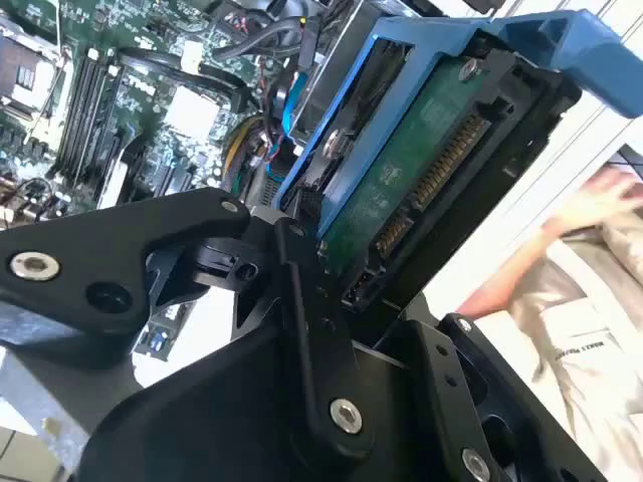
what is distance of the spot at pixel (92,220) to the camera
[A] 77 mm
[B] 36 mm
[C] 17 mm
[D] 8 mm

A

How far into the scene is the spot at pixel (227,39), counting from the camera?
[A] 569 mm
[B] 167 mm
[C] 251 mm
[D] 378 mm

D

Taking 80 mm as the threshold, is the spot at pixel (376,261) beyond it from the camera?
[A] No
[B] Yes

B

